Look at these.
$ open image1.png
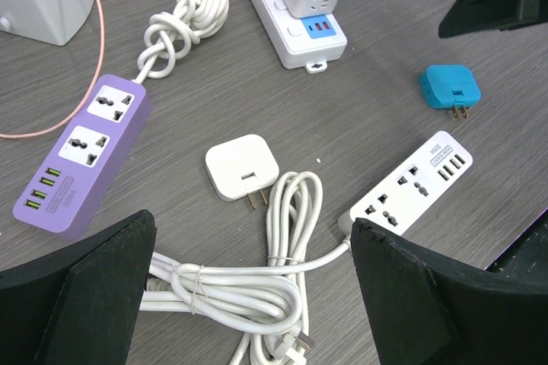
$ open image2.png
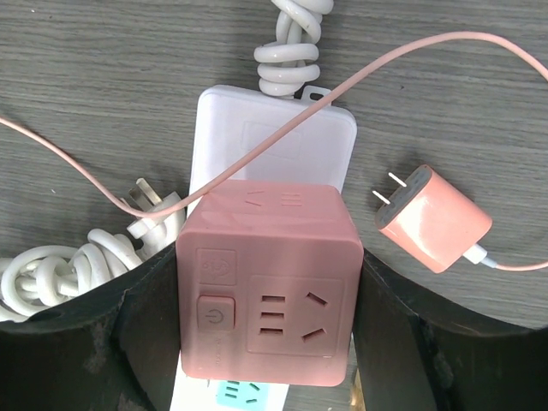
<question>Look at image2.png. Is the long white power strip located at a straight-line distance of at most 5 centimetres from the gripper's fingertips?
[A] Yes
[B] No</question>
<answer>B</answer>
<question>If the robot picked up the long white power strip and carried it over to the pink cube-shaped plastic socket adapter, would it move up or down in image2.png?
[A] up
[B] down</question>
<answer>B</answer>
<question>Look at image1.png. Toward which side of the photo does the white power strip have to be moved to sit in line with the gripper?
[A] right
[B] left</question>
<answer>B</answer>
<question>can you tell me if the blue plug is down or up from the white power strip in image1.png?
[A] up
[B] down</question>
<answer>A</answer>
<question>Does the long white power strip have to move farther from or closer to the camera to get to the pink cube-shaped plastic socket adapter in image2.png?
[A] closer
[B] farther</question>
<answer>A</answer>
